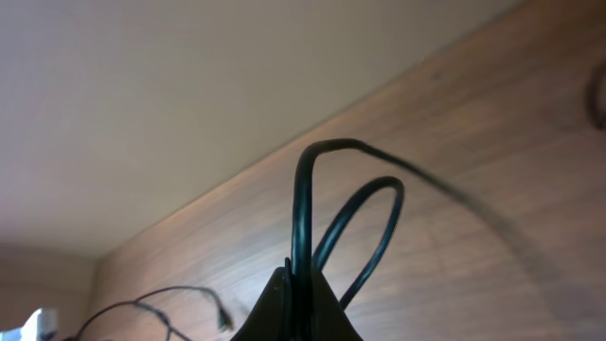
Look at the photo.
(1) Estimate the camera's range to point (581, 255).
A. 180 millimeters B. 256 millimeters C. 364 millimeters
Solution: C. 364 millimeters
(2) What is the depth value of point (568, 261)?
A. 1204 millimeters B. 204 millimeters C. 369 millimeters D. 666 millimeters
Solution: C. 369 millimeters
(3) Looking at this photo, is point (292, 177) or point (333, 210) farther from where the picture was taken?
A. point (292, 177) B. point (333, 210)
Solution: A. point (292, 177)
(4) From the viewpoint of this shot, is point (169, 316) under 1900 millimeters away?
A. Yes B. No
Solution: A. Yes
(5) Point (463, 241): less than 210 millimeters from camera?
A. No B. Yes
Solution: A. No
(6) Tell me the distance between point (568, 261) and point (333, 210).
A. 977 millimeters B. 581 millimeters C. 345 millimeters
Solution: C. 345 millimeters
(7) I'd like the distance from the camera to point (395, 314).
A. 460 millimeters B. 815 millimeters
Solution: A. 460 millimeters
